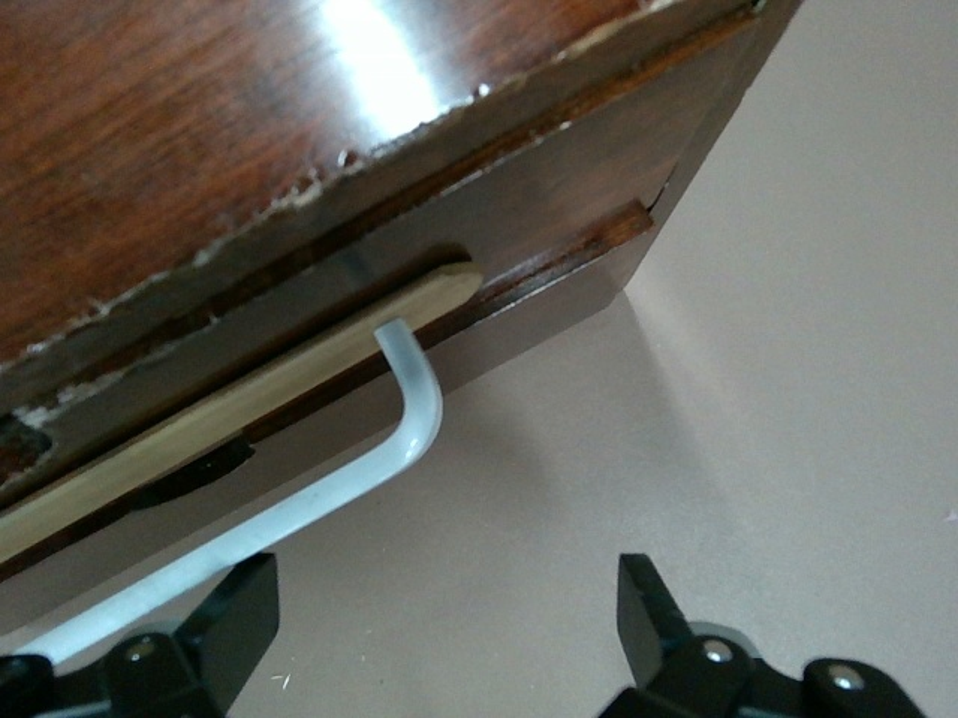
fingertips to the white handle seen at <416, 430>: 6 cm.
